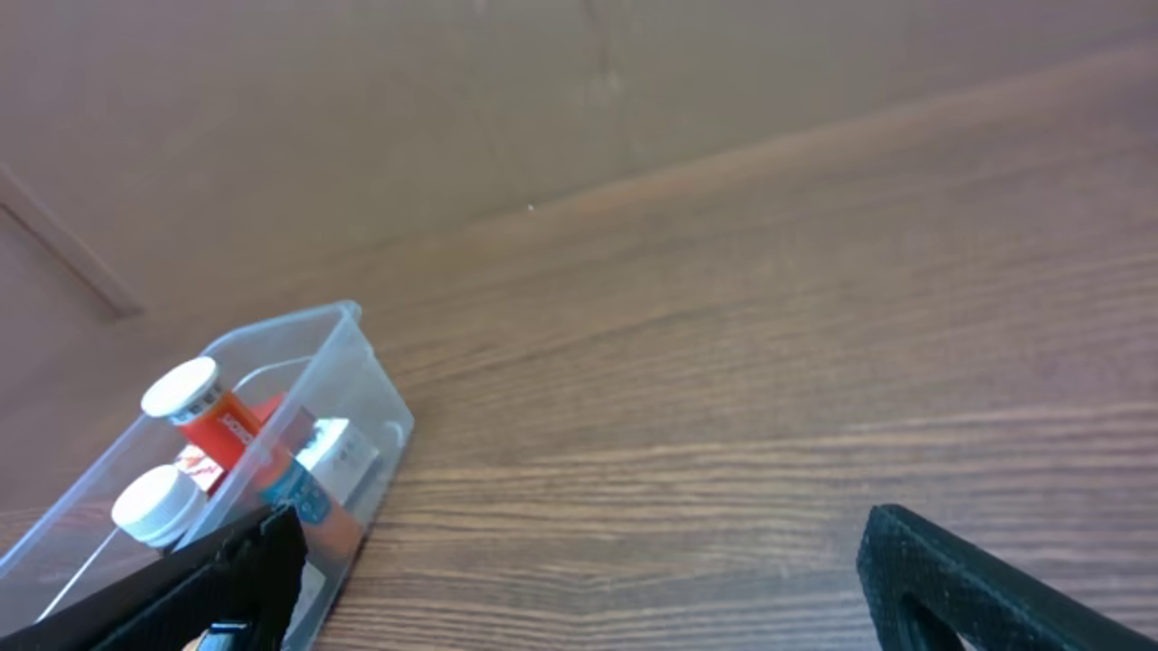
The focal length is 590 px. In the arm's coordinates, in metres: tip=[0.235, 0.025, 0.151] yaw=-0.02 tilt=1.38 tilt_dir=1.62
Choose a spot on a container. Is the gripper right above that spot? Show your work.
Container: at (78, 566)
Where the gripper would land: below the picture
Error right in the picture: about -0.318 m
Error up in the picture: about 0.115 m
Picture right, in the arm's axes = (cos(yaw), sin(yaw)) = (cos(-0.02), sin(-0.02)) = (1.000, -0.020)
Picture up, in the arm's axes = (-sin(yaw), cos(yaw)) = (0.020, 1.000)
Move = error right * picture right + error up * picture up = -0.318 * (1.000, -0.020) + 0.115 * (0.020, 1.000) = (-0.316, 0.121) m
New position = tip + move = (0.235, 0.025) + (-0.316, 0.121) = (-0.081, 0.146) m
Length of the move = sqrt((-0.316)^2 + 0.121^2) = 0.338 m
Lined up (within 0.02 m)? 0.338 >= 0.02, so no
